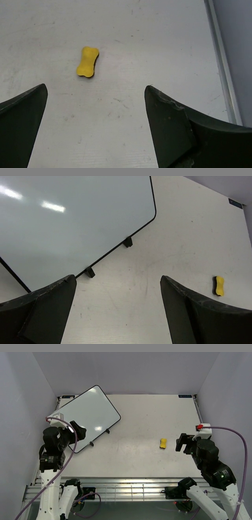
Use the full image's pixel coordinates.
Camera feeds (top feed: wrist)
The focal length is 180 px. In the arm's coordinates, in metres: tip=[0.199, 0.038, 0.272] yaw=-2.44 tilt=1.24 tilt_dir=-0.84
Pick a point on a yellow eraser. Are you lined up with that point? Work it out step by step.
Yellow eraser: pixel (87, 61)
Going straight down, the gripper lands at: (109, 119)
Error right in the picture ~ -0.047 m
Error up in the picture ~ 0.125 m
Picture right, in the arm's axes = (cos(yaw), sin(yaw)) = (cos(-2.44), sin(-2.44)) = (-0.764, -0.645)
Picture up, in the arm's axes = (-sin(yaw), cos(yaw)) = (0.645, -0.764)
Move = error right * picture right + error up * picture up = -0.047 * (-0.764, -0.645) + 0.125 * (0.645, -0.764) = (0.117, -0.065) m
Target = tip + move = (0.199, 0.038) + (0.117, -0.065) = (0.316, -0.027) m
Distance to move = sqrt(0.117**2 + (-0.065)**2) = 0.134 m
Lined up (within 0.02 m)? 0.134 >= 0.02, so no
